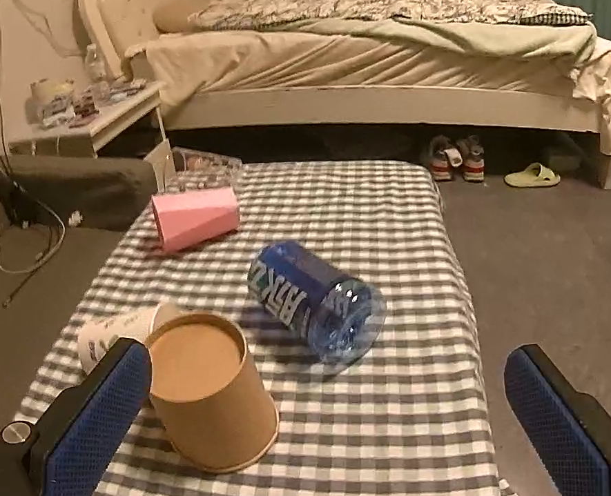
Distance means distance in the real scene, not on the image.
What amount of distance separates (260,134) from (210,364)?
1.584m

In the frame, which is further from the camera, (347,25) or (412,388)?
(347,25)

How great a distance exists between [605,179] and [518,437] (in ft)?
4.088

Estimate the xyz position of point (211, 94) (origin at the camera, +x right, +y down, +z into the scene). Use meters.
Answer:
(-0.361, -0.576, 1.512)

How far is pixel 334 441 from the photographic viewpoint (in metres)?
0.287

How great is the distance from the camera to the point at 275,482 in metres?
0.264

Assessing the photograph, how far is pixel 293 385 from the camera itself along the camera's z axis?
0.331 metres

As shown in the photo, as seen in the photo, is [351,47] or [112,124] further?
[351,47]

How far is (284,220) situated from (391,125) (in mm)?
1246

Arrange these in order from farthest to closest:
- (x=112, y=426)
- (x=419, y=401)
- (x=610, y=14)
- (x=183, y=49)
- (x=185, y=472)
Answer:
(x=610, y=14) → (x=183, y=49) → (x=419, y=401) → (x=185, y=472) → (x=112, y=426)

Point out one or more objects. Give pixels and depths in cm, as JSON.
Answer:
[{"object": "cups", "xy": [215, 404], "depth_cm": 23.8}]

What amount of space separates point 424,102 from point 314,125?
46.4cm

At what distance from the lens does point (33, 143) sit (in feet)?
3.678

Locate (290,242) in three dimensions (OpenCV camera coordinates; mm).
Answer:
(-13, -5, 377)

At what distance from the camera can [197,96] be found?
1528mm

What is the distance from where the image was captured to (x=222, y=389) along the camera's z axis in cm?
23.7

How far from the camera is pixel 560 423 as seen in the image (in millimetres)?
73

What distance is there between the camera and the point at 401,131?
5.391ft
